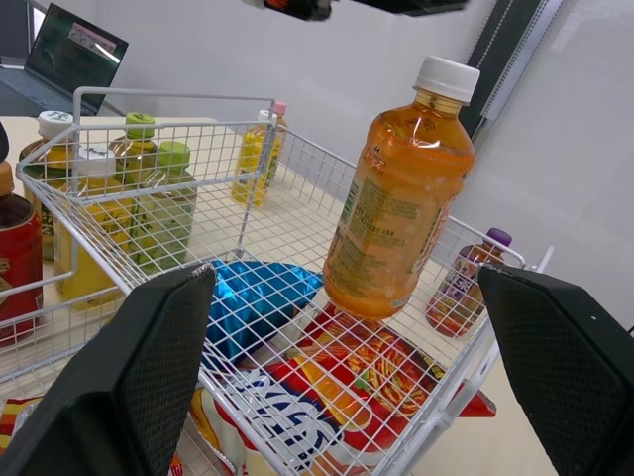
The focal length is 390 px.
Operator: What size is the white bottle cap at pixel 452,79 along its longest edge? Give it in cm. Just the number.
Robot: 3.0
